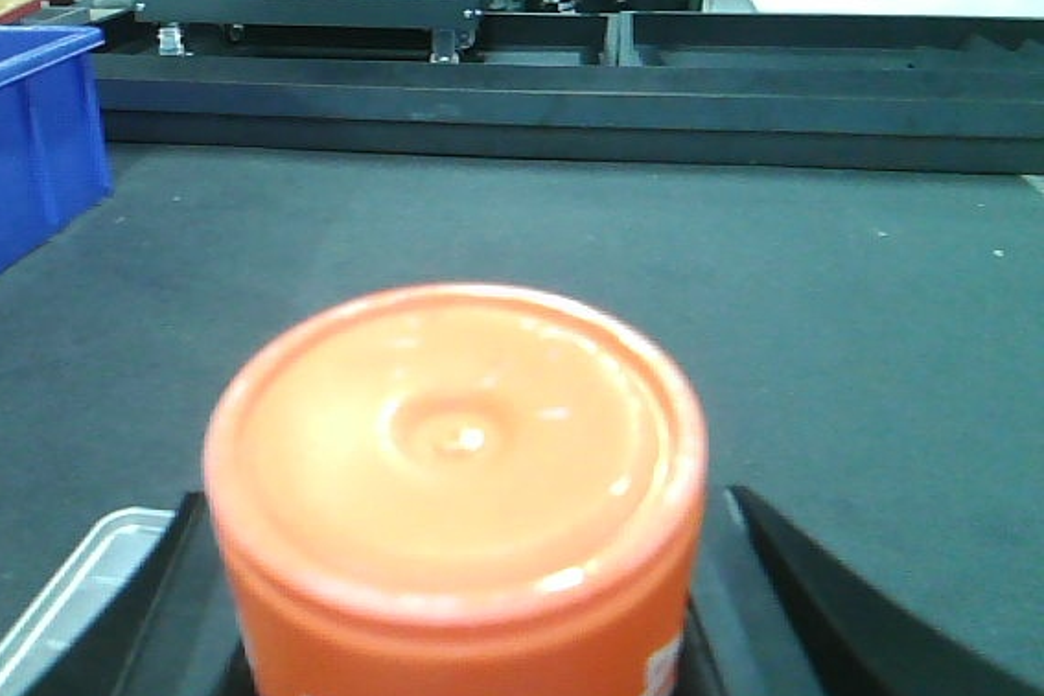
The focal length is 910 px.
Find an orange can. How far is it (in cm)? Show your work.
Location: (455, 481)
Edge pixels: (214, 529), (700, 529)
Apparent span = 700 - 214 = 486 px
True span: about 4.4 cm
Depth = focal length * true span / apparent span = 910 * 4.4 / 486 = 8.2 cm
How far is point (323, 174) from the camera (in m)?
1.026
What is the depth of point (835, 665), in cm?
7.8
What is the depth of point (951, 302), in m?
0.727
